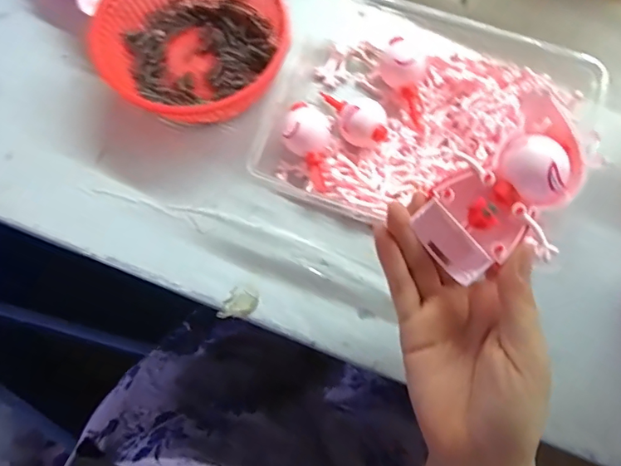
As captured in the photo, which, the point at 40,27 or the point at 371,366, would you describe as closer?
the point at 371,366

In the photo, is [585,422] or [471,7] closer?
[585,422]

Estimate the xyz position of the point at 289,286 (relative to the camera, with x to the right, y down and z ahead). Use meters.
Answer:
(-0.013, 0.037, 0.350)

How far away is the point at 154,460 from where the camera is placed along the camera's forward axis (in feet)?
1.43

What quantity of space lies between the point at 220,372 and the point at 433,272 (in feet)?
1.24

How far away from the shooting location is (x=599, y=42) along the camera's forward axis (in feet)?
1.29

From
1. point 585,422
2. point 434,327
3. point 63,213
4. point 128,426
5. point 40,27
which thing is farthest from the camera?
point 128,426

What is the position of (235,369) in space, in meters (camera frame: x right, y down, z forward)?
(-0.083, 0.155, 0.587)

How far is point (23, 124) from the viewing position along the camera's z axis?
0.40 metres

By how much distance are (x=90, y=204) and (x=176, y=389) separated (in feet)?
0.87

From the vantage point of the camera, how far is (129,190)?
1.238 feet

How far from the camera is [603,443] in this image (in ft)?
1.03

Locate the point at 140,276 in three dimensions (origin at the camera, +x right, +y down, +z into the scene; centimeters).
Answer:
(-11.6, 2.9, 36.0)

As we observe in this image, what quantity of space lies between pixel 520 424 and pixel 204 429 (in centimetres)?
32.8

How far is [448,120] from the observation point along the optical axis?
0.36m

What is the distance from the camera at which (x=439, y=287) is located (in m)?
0.27

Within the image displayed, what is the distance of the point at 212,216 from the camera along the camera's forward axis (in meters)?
0.37

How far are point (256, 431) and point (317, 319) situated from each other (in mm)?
207

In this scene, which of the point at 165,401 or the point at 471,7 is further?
the point at 165,401

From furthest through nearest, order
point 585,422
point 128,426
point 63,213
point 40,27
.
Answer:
point 128,426
point 40,27
point 63,213
point 585,422

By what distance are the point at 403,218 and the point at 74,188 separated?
0.843ft

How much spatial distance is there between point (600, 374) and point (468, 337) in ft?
0.47

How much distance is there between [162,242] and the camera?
14.34 inches
